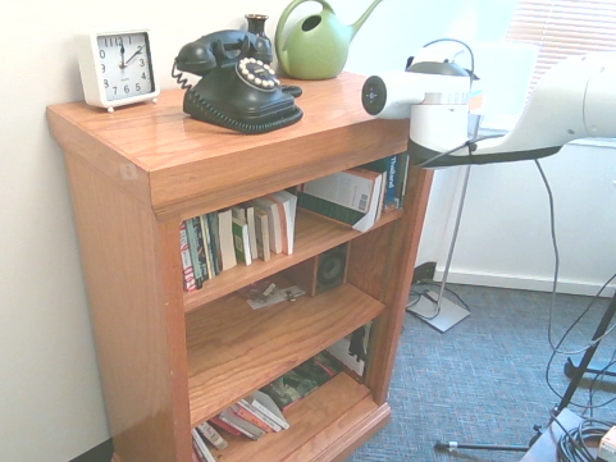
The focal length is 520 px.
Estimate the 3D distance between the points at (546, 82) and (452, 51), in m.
0.303
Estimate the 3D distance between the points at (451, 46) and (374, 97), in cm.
20.9
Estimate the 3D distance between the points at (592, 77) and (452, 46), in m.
0.354
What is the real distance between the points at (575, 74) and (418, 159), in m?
0.277
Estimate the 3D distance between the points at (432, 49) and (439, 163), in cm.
24.5
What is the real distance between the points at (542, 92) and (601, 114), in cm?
8.3
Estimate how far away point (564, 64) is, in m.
0.682
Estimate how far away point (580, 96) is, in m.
0.653
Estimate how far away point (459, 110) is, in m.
0.848
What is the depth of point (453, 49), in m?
0.964
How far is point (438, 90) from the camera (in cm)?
83.9
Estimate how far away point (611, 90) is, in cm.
62.5
